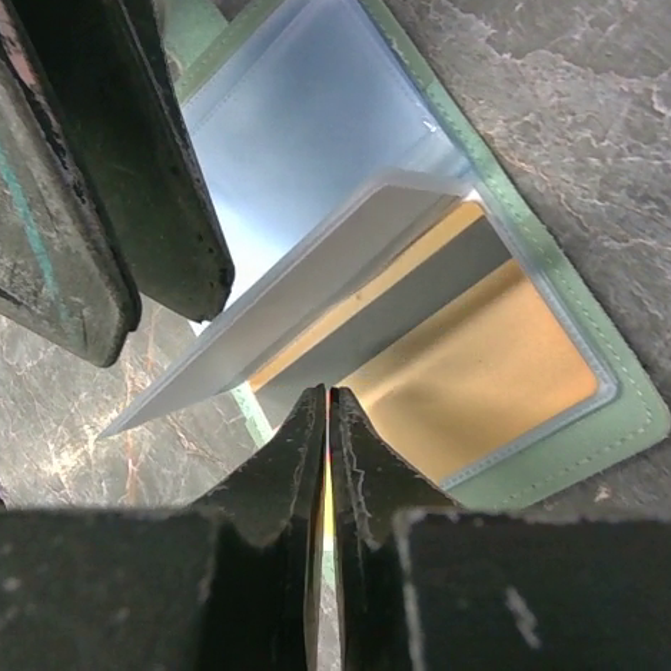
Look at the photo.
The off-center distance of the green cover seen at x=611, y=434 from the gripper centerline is 6.7 centimeters to the right.
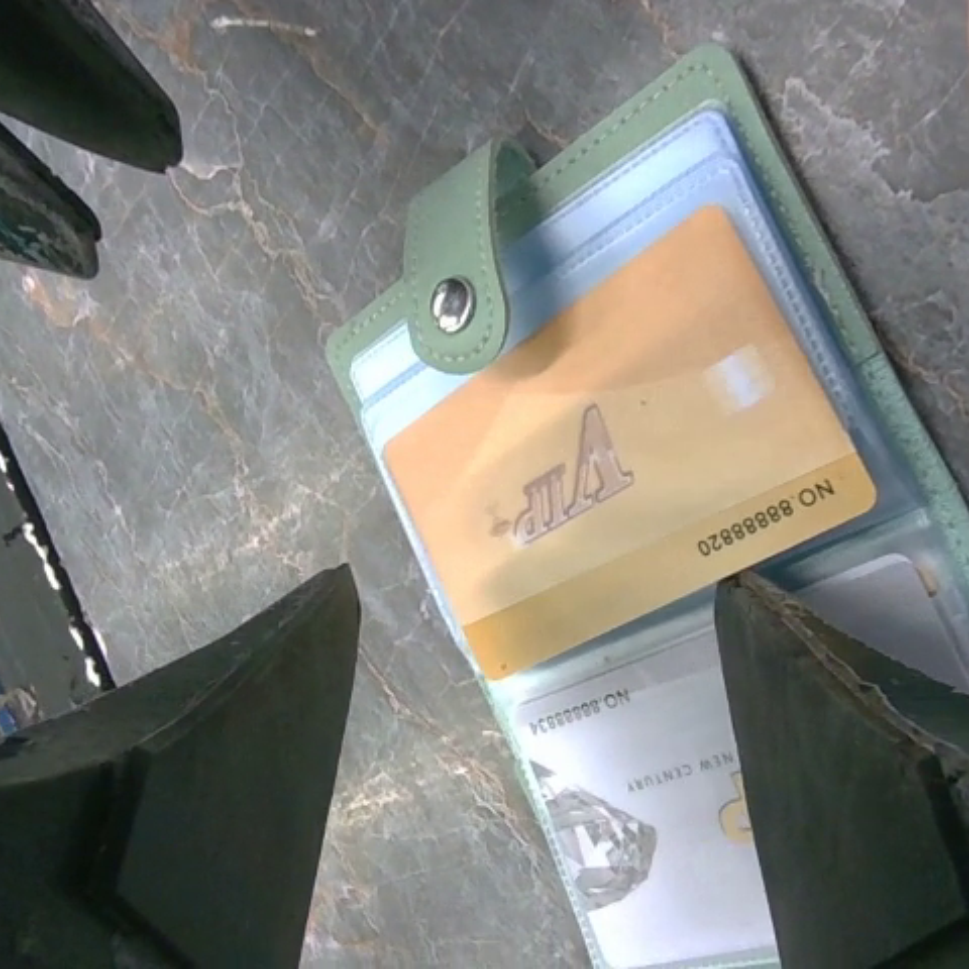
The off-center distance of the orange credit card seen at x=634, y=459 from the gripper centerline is 1.7 centimeters to the right.
